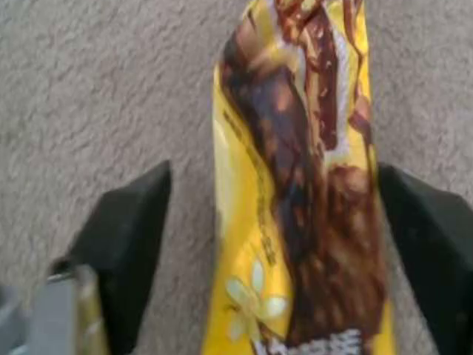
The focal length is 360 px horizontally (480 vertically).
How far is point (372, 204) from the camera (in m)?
0.13
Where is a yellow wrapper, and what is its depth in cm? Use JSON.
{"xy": [300, 344], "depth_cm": 11.6}
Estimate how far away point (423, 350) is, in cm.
13.7
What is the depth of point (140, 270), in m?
0.09
